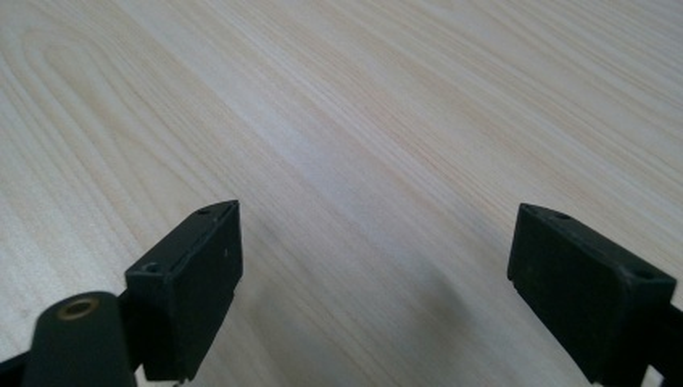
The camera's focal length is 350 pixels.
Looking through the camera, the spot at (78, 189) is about 12.0cm away.
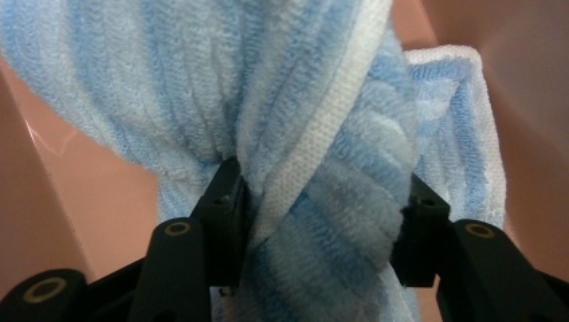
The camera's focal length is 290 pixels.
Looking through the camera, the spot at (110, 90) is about 8.2cm away.
